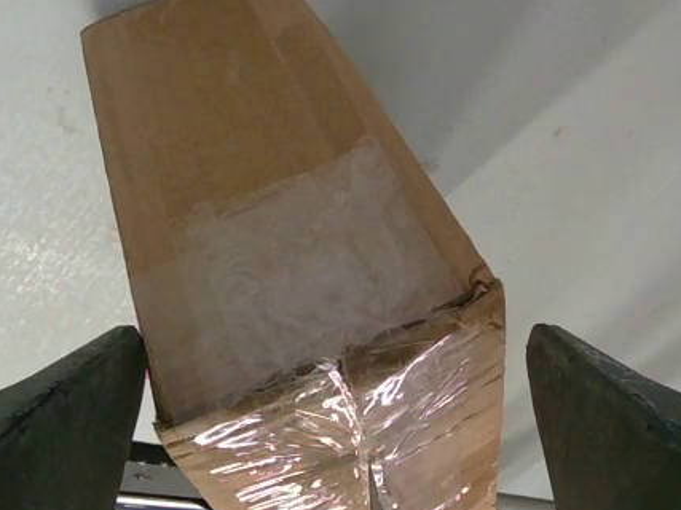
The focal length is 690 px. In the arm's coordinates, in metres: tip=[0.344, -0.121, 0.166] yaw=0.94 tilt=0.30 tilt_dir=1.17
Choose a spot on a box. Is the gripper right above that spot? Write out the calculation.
Box: pixel (319, 305)
Spot straight below the gripper: (334, 336)
Gap right in the image ~ -0.003 m
Gap up in the image ~ 0.010 m
Image right, in the arm's axes = (cos(yaw), sin(yaw)) = (cos(0.94), sin(0.94)) = (0.590, 0.808)
Image up, in the arm's axes = (-sin(yaw), cos(yaw)) = (-0.808, 0.590)
Move = gap right * image right + gap up * image up = -0.003 * (0.590, 0.808) + 0.010 * (-0.808, 0.590) = (-0.010, 0.003) m
New position = tip + move = (0.344, -0.121) + (-0.010, 0.003) = (0.334, -0.118) m
Distance to move = sqrt((-0.010)**2 + 0.003**2) = 0.010 m
Lined up (within 0.02 m)? 0.010 < 0.02, so yes
